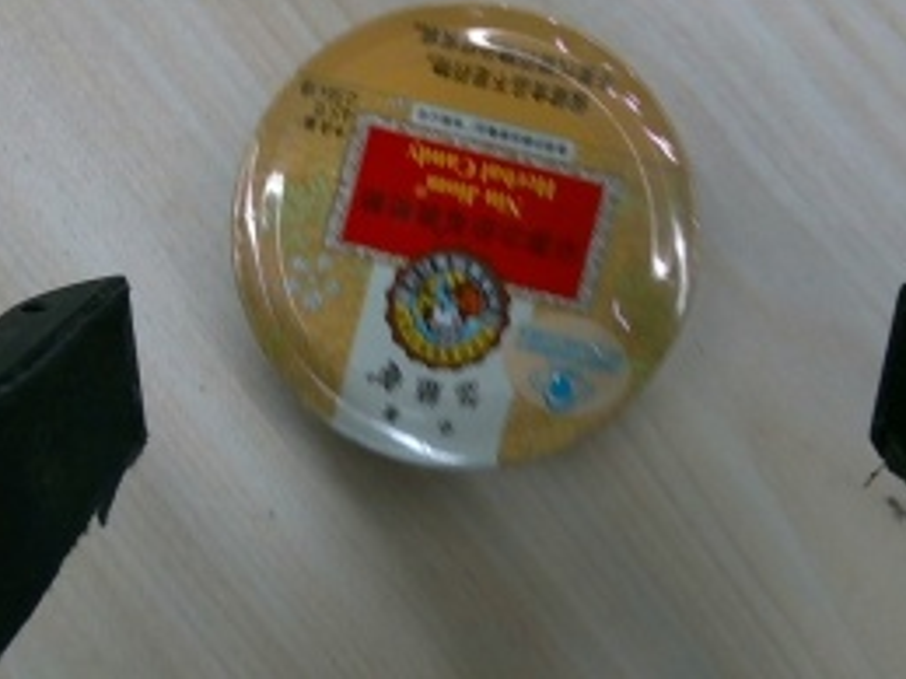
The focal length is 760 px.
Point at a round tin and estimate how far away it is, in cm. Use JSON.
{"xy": [466, 204], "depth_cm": 11.7}
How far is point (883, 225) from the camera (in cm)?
13.8
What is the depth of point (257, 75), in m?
0.137
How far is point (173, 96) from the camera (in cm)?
13.7
